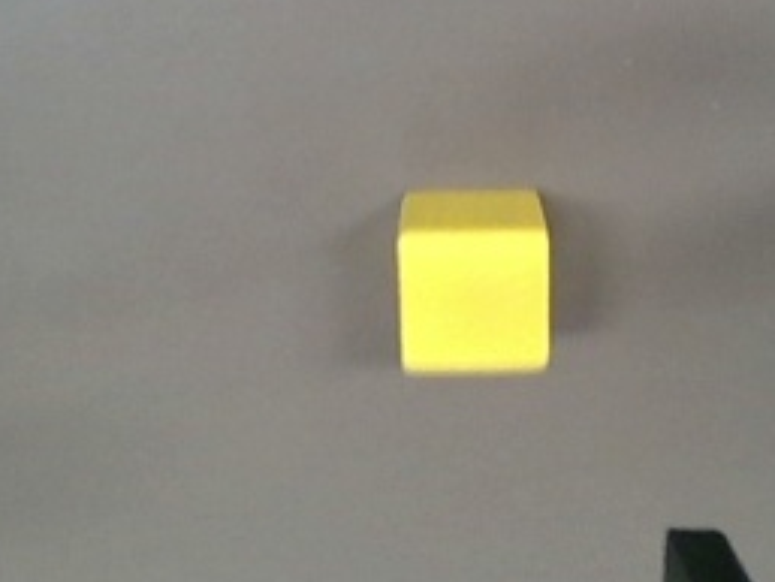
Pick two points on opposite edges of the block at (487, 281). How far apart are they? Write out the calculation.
True size ~ 4.9 cm
Endpoints: (399, 281), (547, 281)
Apparent size = 547 - 399 = 148 px
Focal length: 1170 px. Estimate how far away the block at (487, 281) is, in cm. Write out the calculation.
Depth = focal length * true size / apparent size = 1170 * 4.9 / 148 = 38.7 cm
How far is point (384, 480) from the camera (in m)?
0.46
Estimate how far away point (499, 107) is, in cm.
42.5
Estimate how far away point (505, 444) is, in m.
0.46
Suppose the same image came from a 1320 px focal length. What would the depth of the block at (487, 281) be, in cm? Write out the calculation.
Depth = focal length * true size / apparent size = 1320 * 4.9 / 148 = 43.7 cm
